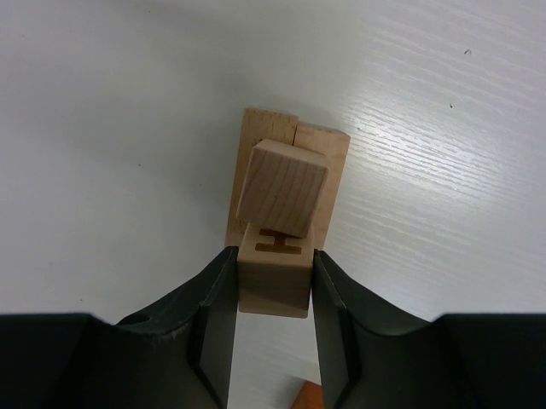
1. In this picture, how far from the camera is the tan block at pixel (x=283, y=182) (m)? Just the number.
0.125
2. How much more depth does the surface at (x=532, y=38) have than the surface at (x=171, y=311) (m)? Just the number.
0.063
